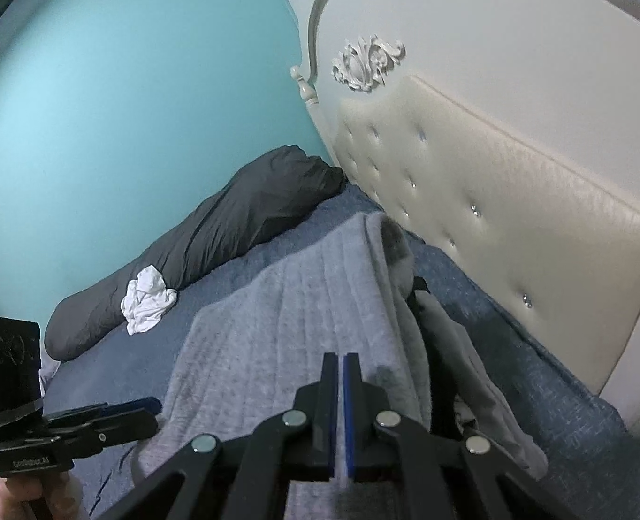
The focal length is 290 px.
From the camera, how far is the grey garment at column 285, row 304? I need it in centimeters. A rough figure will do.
about 20 centimeters
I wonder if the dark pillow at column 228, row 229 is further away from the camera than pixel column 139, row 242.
no
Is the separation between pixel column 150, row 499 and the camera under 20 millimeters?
no
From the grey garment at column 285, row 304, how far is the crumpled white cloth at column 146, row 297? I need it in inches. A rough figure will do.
about 42 inches
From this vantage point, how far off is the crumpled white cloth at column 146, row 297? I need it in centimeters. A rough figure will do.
about 101 centimeters
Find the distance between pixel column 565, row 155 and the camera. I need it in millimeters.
about 169 millimeters
